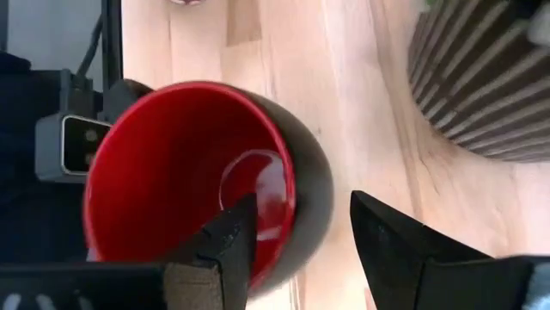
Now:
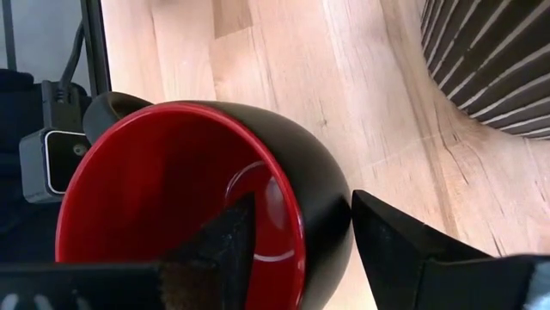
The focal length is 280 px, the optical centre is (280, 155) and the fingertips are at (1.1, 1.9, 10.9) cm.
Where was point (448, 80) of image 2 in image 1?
[427, 103]
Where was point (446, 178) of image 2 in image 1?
[420, 187]
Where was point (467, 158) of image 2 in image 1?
[438, 171]
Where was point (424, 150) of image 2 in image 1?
[403, 161]
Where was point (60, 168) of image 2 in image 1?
[73, 151]
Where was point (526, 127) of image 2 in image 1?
[489, 148]
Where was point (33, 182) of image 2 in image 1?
[47, 162]
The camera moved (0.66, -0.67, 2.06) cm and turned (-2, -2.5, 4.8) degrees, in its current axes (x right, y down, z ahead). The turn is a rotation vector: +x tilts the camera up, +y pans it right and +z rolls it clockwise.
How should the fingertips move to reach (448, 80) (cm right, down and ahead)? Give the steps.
Match in image 1: (427, 103)
Lens distortion: small
Corrected for the turn = (427, 103) rotated by (2, 2.5, -4.8) degrees = (439, 78)
Shift in x = 439 - 448 = -9 px, too small to triangulate
Depth ≈ 14.5 cm
Right of the camera = (x - centre x) · depth / focal length = (448 - 280) · 14.5 / 280 = 8.7 cm
Down from the camera = (y - centre y) · depth / focal length = (80 - 155) · 14.5 / 280 = -3.9 cm
Offset = (right, down, depth) - fingertips = (8.7, -3.9, 14.5) - (1.1, 1.9, 10.9) = (7.6, -5.8, 3.6) cm
Would the fingertips close on that exact spot? no
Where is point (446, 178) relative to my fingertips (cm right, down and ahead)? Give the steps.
Match in image 1: (420, 187)
Lens distortion: small
Corrected for the turn = (420, 187) rotated by (2, 2.5, -4.8) degrees = (437, 165)
Shift in y = 165 - 178 = -13 px
Pixels from centre = 165 - 155 = 10 px
Depth = (focal length · move down - pixels from centre · move ahead) / shift = (280 · (-0.67) - 10 · 2.06) / (-13) = (-187.6 - 20.6) / (-13) = -208.2 / (-13) = 16.0 cm
Right of the camera = (x - centre x) · depth / focal length = (446 - 280) · 16.0 / 280 = 9.5 cm
Down from the camera = (y - centre y) · depth / focal length = (178 - 155) · 16.0 / 280 = 1.3 cm
Offset = (right, down, depth) - fingertips = (9.5, 1.3, 16.0) - (1.1, 1.9, 10.9) = (8.4, -0.6, 5.1) cm
Would the fingertips close on that exact spot? no
